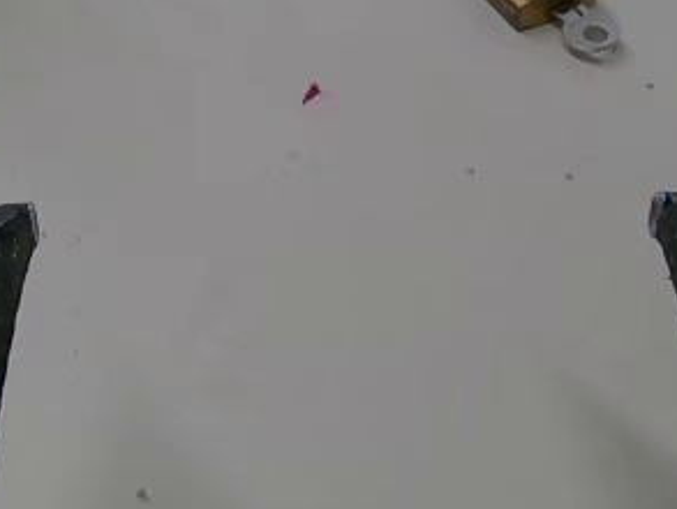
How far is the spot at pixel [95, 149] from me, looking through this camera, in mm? around 187 millimeters
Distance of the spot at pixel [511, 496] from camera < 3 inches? no
